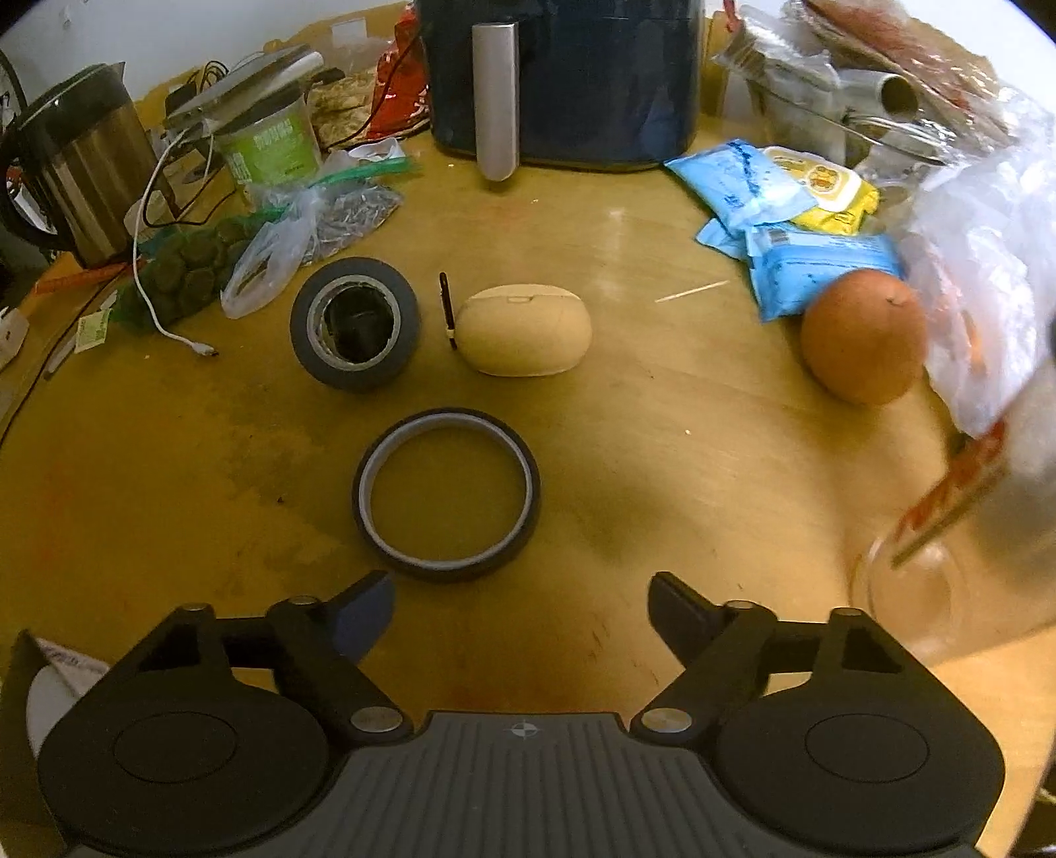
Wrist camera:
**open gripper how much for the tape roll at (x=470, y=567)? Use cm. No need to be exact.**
9 cm, roughly.

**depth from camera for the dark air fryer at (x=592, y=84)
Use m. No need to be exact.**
The camera is 0.31 m from the dark air fryer at (x=592, y=84).

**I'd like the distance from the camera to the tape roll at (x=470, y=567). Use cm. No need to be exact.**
Close to 21 cm.

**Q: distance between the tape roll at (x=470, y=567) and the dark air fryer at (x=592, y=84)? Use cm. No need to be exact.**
The distance is about 37 cm.

